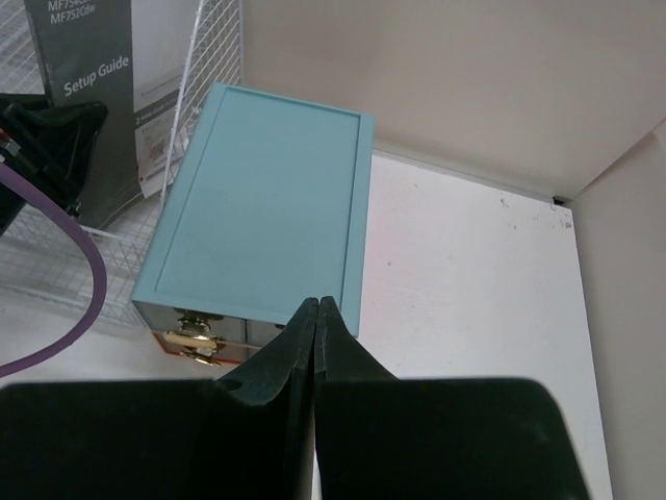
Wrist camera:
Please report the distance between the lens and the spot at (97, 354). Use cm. 39.5 cm.
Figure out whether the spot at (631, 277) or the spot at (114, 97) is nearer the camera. The spot at (114, 97).
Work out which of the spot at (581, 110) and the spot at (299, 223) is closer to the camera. The spot at (299, 223).
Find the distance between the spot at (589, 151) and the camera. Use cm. 54.4 cm.
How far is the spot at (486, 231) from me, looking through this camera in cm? 55.7 cm.
